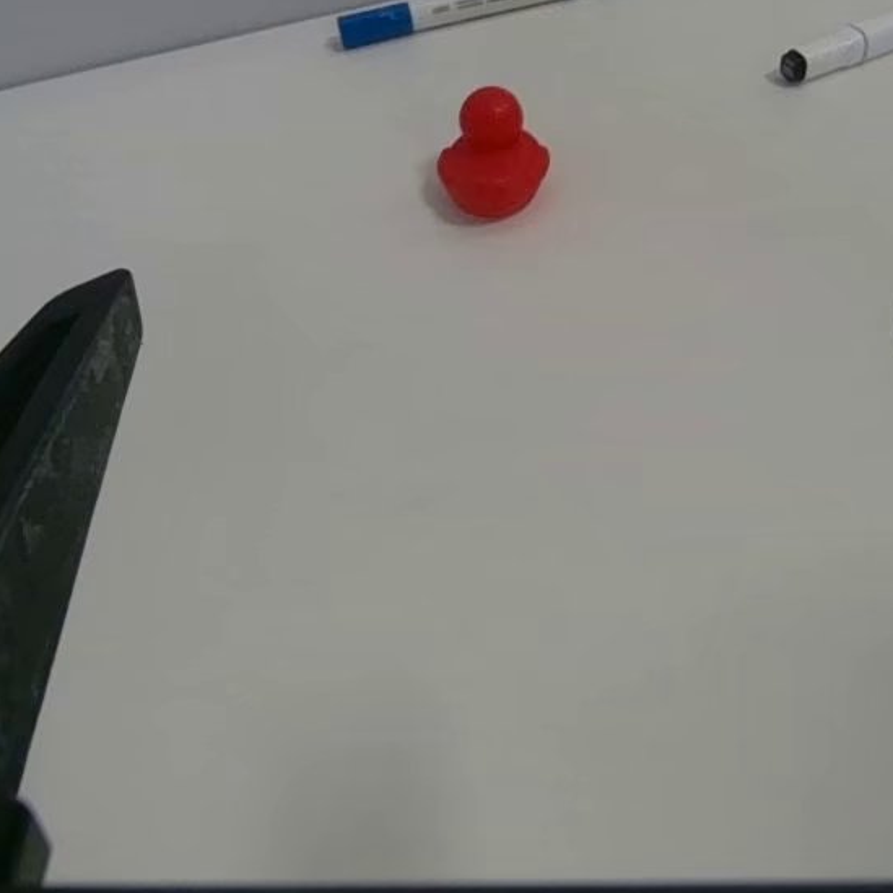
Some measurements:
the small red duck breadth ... 1.6 inches
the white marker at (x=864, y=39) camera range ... 18.5 inches
